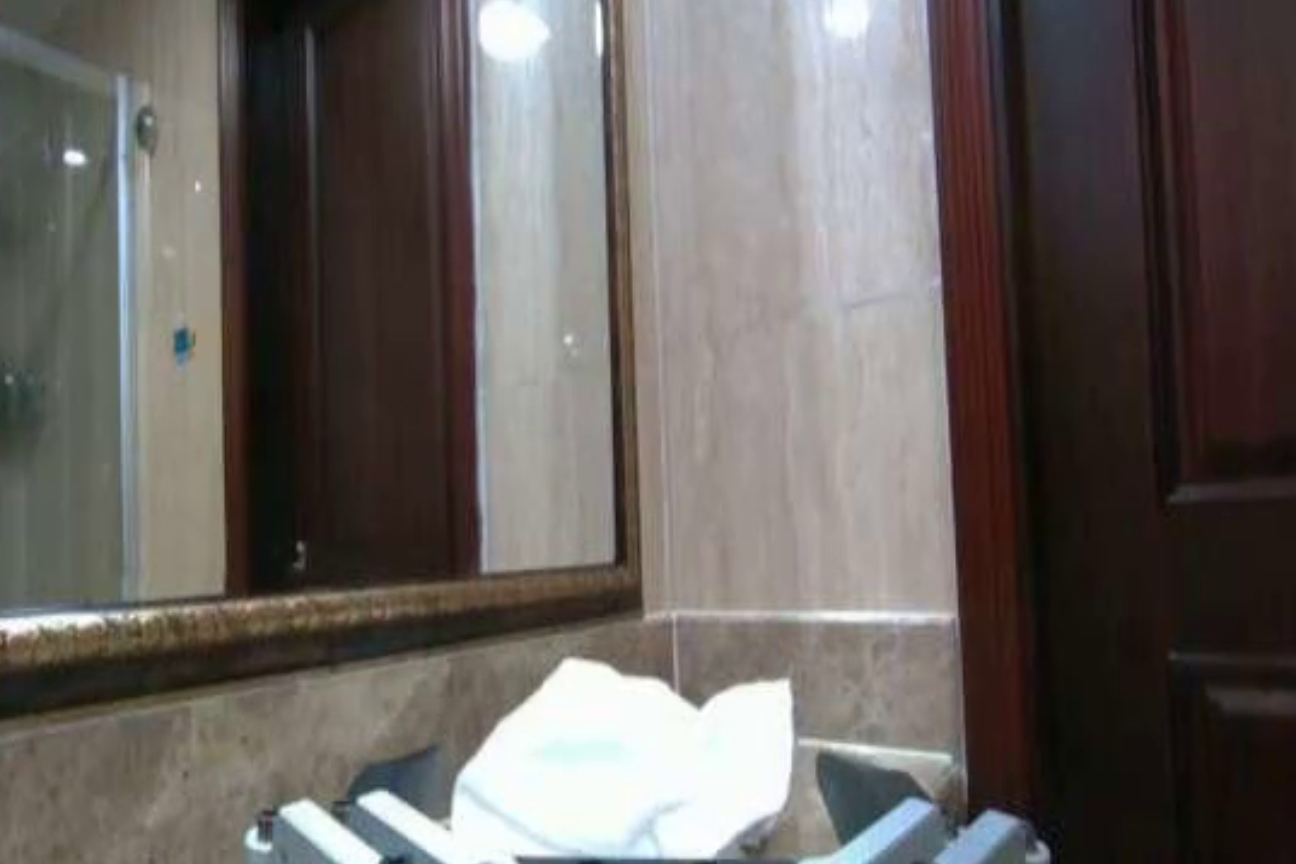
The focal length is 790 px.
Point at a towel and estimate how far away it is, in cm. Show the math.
Location: (606, 766)
Edge pixels: (478, 751), (791, 777)
Apparent size = sqrt((791 - 478)^2 + (777 - 751)^2) = 314 px
Real size: about 25.1 cm
Depth = focal length * real size / apparent size = 790 * 25.1 / 314 = 63.1 cm
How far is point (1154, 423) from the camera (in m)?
0.869
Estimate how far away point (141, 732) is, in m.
0.541
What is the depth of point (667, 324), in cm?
114.7
